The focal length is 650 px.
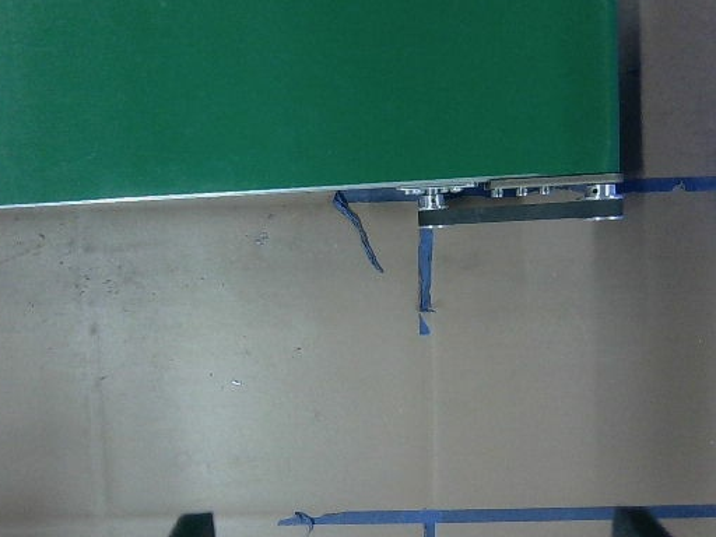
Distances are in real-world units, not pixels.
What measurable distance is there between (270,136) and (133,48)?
3.80 inches

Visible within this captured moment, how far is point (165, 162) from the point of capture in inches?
15.59

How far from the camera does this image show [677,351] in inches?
18.31

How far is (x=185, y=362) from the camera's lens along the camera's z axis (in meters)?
0.477

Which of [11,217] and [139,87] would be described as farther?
[11,217]

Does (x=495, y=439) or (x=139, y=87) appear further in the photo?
(x=495, y=439)

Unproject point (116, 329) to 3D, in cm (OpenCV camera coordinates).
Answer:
(-17.7, 4.5, 47.7)

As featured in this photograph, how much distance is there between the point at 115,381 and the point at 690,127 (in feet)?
1.473

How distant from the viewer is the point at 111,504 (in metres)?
0.488

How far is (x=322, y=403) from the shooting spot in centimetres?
47.7

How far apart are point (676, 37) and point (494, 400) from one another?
28.2cm

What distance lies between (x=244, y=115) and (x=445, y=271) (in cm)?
17.7

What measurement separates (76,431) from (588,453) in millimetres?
381

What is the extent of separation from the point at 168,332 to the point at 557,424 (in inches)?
11.52

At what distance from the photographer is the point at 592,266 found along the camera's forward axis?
1.517 feet

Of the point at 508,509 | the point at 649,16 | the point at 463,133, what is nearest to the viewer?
the point at 463,133

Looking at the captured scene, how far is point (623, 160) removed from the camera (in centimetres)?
45.6

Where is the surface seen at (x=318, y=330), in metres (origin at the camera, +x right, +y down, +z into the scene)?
(-0.029, 0.045, 0.472)

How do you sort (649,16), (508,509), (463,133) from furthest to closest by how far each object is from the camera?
(508,509) → (649,16) → (463,133)

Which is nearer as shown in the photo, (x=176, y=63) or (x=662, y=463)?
(x=176, y=63)

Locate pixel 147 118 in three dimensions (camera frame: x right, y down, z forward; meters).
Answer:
(-0.126, -0.090, 0.395)

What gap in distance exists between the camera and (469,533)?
0.481 m

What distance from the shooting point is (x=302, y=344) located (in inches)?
18.65
